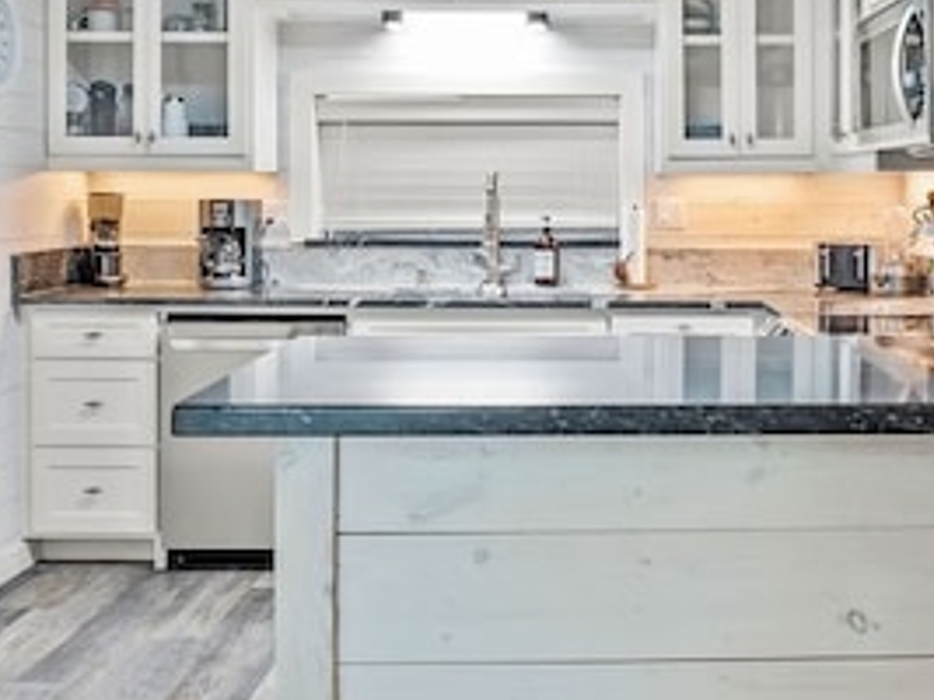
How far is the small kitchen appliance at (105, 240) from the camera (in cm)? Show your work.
Edge pixels: (105, 191), (105, 286)
Physical size ≈ 36.0 cm
Apparent size = 286 - 191 = 95 px
Focal length ≈ 1240 px
Depth = focal length · physical size / apparent size = 1240 · 36.0 / 95 = 469.9 cm
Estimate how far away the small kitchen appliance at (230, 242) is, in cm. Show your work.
Edge pixels: (230, 198), (230, 288)
Physical size ≈ 33.4 cm
Apparent size = 288 - 198 = 90 px
Depth = focal length · physical size / apparent size = 1240 · 33.4 / 90 = 460.2 cm
